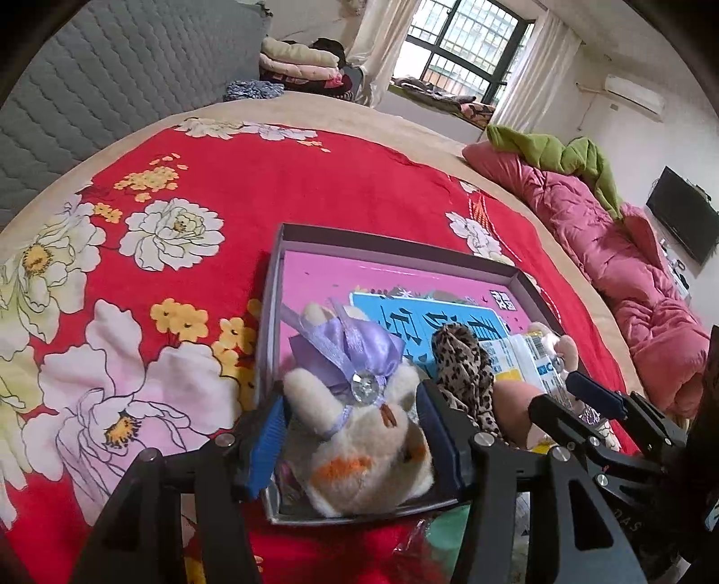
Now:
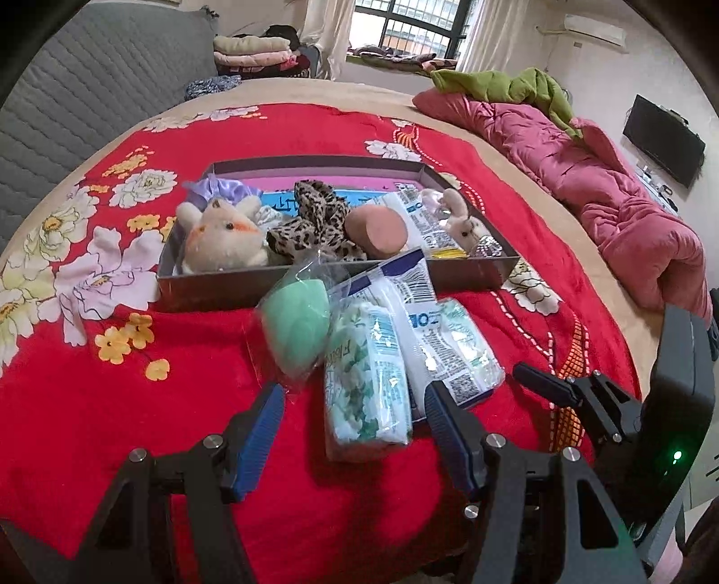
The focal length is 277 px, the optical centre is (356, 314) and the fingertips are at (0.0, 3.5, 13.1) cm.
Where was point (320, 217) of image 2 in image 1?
[478, 400]
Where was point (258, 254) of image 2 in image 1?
[425, 480]
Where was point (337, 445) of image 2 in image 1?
out of view
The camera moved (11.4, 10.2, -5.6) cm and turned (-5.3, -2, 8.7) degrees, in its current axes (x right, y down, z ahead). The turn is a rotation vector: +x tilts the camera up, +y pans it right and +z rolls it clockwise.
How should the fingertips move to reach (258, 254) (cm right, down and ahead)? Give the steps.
In image 1: (425, 480)
Lens distortion: too large to triangulate
Depth ≈ 17.3 cm
Right of the camera ≈ -6.5 cm
Down from the camera ≈ -4.0 cm
From the fingertips = (right, down, depth) - fingertips = (-6.5, -4.0, 17.3) - (0.0, 3.5, 13.1) = (-6.5, -7.5, 4.2) cm
Would closing now pinch that exact spot? no
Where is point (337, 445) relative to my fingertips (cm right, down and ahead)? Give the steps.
In image 1: out of view, so can't triangulate
Depth ≈ 11.6 cm
Right of the camera ≈ -0.9 cm
Down from the camera ≈ 6.0 cm
From the fingertips = (right, down, depth) - fingertips = (-0.9, 6.0, 11.6) - (0.0, 3.5, 13.1) = (-0.9, 2.5, -1.5) cm
Would closing now pinch that exact spot? no
